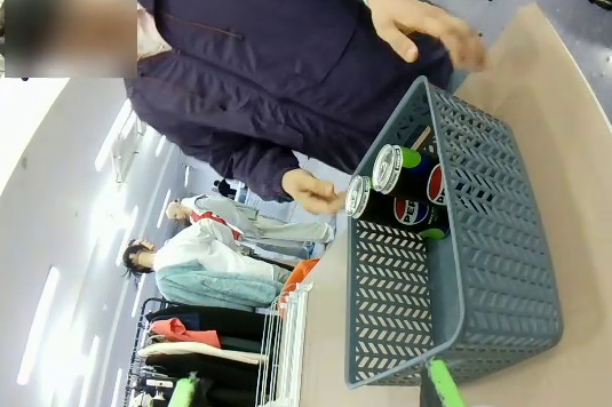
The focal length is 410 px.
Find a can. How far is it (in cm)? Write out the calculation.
Location: (406, 173)
Edges: (407, 198), (416, 151)
Span in the image = sqrt((416 - 407)**2 + (198 - 151)**2) = 48 px
Real span ~ 6.2 cm
Depth = focal length * real span / span in the image = 410 * 6.2 / 48 = 53.0 cm
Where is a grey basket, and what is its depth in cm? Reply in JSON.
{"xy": [467, 298], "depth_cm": 29.9}
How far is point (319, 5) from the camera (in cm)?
60.4
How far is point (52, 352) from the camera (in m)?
2.897
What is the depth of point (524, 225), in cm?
36.5
